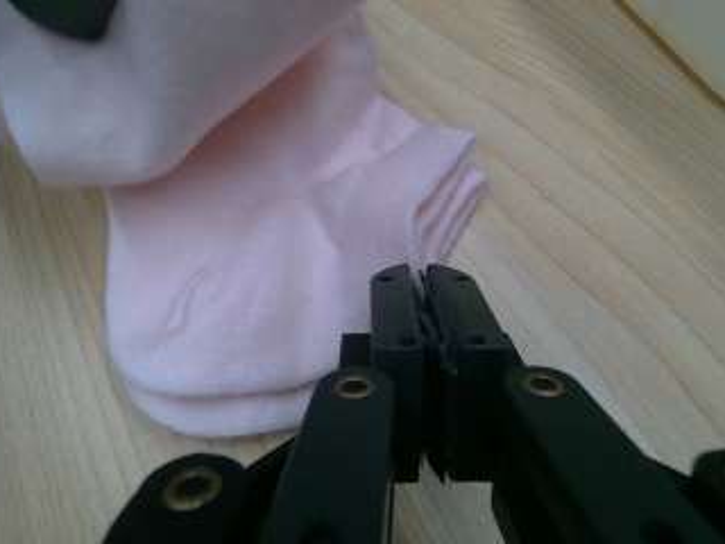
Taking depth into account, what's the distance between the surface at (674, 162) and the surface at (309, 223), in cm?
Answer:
Approximately 11.6 centimetres.
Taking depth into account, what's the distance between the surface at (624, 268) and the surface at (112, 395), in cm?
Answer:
Approximately 12.9 centimetres.
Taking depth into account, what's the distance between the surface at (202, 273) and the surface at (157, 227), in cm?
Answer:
Approximately 1.6 centimetres.
